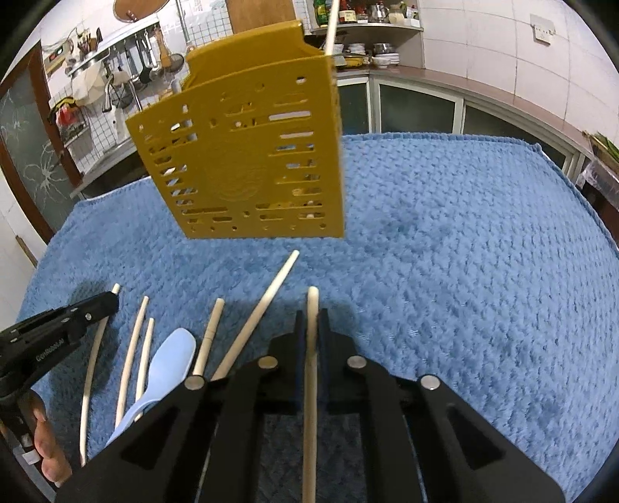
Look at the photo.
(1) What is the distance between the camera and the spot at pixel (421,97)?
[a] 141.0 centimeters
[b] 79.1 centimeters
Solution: b
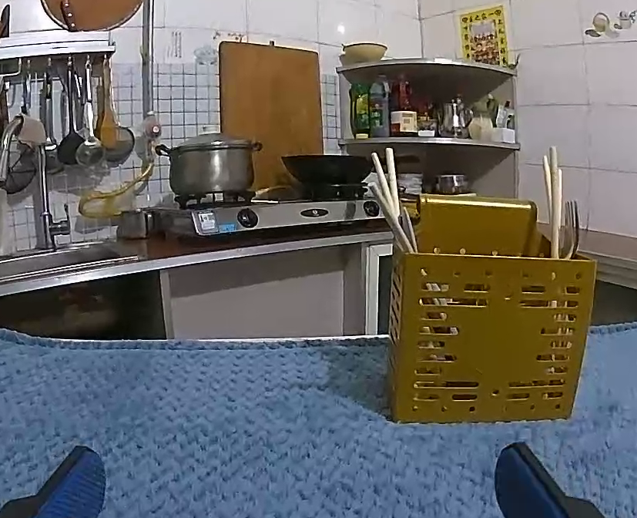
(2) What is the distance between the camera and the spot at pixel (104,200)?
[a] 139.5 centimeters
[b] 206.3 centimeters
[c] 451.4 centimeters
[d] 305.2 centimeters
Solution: a
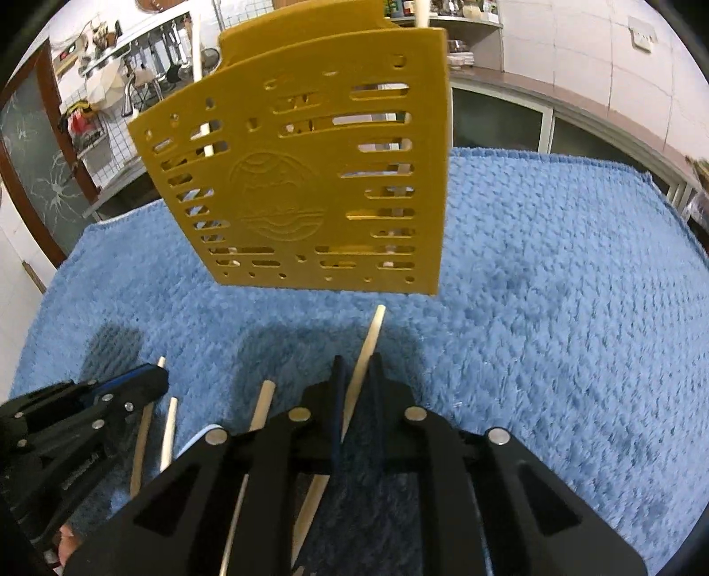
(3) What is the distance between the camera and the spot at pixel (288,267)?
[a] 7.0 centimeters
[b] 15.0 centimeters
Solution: b
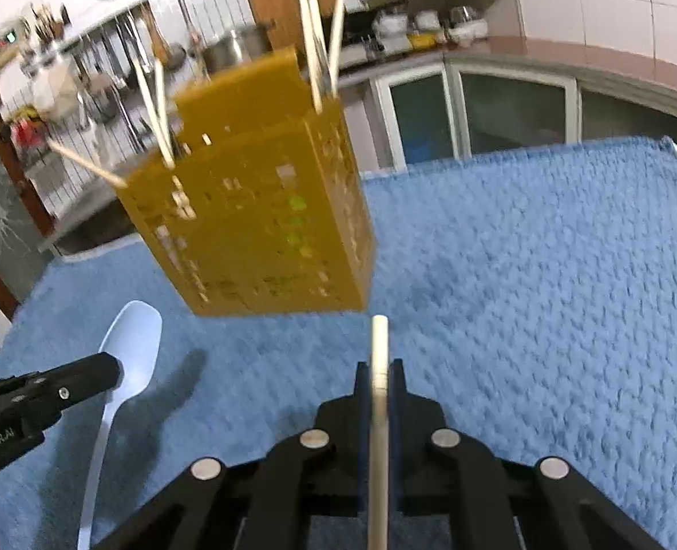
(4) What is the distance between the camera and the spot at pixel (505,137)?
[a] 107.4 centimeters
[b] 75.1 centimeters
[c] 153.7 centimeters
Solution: a
